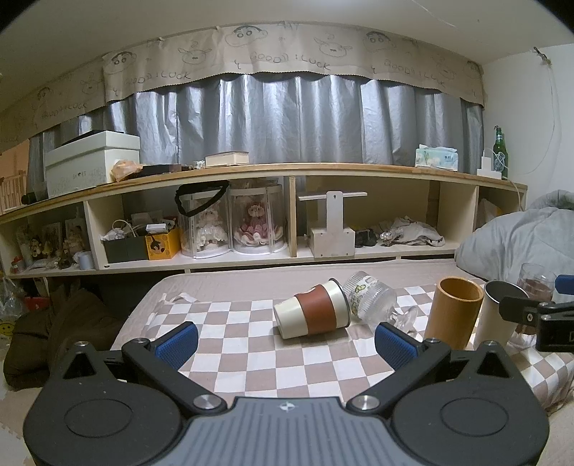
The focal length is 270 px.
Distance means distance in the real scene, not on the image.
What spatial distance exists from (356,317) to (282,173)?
462 millimetres

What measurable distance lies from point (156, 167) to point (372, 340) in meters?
0.747

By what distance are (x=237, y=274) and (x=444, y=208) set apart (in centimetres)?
91.0

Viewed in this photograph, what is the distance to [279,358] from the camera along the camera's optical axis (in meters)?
0.368

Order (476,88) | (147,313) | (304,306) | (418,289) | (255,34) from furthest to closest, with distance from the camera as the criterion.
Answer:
(476,88)
(255,34)
(147,313)
(418,289)
(304,306)

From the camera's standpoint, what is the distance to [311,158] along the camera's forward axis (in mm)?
1029

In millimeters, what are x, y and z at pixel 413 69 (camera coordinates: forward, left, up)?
(864, -561, 854)

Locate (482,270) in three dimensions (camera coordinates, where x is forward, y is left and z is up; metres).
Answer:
(0.679, -0.614, -0.026)

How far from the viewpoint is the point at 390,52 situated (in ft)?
2.740

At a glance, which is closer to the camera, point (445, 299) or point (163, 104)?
point (445, 299)

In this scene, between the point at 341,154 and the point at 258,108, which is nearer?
the point at 258,108

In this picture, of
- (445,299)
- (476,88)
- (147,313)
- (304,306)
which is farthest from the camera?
(476,88)

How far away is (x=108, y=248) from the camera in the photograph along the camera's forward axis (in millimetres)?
810

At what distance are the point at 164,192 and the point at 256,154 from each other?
399mm

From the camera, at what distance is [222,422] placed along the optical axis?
2.08 inches

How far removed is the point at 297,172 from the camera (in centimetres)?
73.0

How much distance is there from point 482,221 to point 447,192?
0.707ft

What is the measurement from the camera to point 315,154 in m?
1.021

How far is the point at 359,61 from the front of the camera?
2.803ft

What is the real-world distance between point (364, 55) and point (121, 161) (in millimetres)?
1023

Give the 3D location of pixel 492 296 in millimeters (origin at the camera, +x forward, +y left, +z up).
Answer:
(327, -323, -54)

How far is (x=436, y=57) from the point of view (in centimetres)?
83.3
